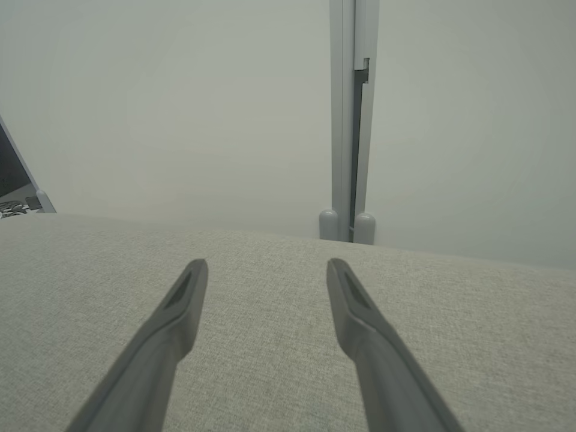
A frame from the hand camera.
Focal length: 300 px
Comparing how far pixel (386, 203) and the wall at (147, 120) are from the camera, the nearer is pixel (386, 203).
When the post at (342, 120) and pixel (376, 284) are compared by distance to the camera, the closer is pixel (376, 284).
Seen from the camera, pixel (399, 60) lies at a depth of 47.2 cm.
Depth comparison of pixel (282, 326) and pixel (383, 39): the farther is pixel (383, 39).
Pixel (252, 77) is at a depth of 55.6 cm.
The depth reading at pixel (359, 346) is 7.8 cm.
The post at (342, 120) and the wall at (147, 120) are 44.6 cm apart.
